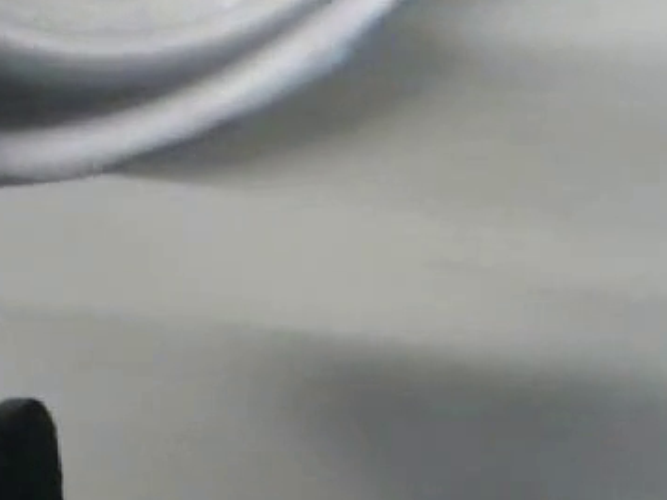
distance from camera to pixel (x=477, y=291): 16.7 centimeters
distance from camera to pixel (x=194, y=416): 18.4 centimeters
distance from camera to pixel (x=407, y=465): 17.7 centimeters
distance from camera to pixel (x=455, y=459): 17.4 centimeters
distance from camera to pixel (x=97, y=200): 18.0 centimeters
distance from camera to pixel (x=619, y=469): 16.8 centimeters
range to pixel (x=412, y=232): 16.8 centimeters
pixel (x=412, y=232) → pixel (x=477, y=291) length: 1.6 centimeters
